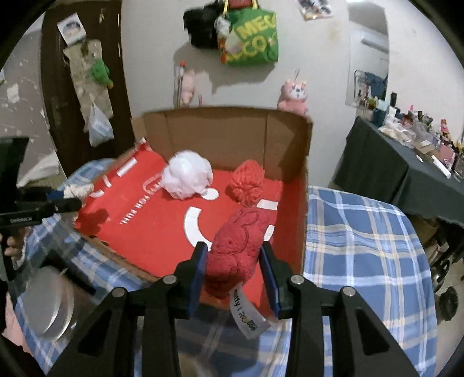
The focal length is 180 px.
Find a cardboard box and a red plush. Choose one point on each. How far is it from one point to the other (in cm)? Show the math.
Cardboard box: pixel (228, 136), depth ~ 31.7 cm
Red plush: pixel (232, 257), depth ~ 10.3 cm
Offset across the image ~ 15.4 cm
Depth offset = 31.7 - 10.3 = 21.4 cm
Distance = sqrt(offset across the image**2 + depth offset**2) = sqrt(15.4**2 + 21.4**2) = 26.4 cm
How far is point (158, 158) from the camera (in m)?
0.39
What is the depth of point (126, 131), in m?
1.35
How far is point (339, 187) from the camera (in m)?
1.18
